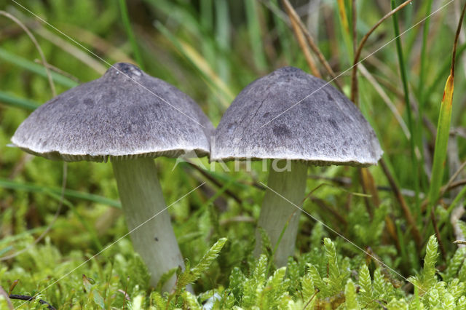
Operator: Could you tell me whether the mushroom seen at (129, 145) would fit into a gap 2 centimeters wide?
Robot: No.
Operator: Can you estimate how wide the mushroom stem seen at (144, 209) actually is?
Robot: That'd be about 1.2 centimeters.
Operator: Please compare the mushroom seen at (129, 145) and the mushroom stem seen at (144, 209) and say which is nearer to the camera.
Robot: The mushroom is closer to the camera.
